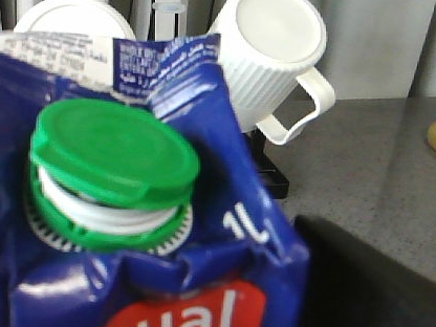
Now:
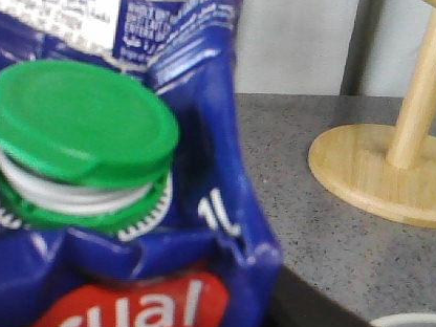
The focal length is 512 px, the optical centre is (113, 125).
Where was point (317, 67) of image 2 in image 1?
[396, 74]
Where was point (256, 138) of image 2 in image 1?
[381, 134]
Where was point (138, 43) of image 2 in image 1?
moved
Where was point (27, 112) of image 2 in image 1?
moved
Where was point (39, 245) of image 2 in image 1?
moved
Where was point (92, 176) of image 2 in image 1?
moved
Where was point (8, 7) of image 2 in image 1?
moved
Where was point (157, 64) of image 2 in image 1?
moved
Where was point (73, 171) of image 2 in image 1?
moved
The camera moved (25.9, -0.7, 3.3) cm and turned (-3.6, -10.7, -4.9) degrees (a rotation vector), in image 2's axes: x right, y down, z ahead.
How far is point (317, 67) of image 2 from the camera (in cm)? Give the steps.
Match in image 1: (396, 74)
Lens distortion: small
With the camera's turn undone = (396, 74) rotated by (3.6, 10.7, 4.9) degrees = (545, 64)
Shift in x = 545 - 317 = 228 px
Pixels from centre = 545 - 113 = 432 px
Depth = (focal length * move right - pixels from centre * move ahead) / shift = (512 * 25.9 - 432 * 3.3) / 228 = (13260.8 - 1425.6) / 228 = 11835.2 / 228 = 51.9 cm
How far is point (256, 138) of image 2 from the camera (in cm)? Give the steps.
Match in image 1: (381, 134)
Lens distortion: small
With the camera's turn undone = (381, 134) rotated by (3.6, 10.7, 4.9) degrees = (517, 131)
Shift in x = 517 - 256 = 261 px
Pixels from centre = 517 - 113 = 404 px
Depth = (focal length * move right - pixels from centre * move ahead) / shift = (512 * 25.9 - 404 * 3.3) / 261 = (13260.8 - 1333.2) / 261 = 11927.6 / 261 = 45.7 cm
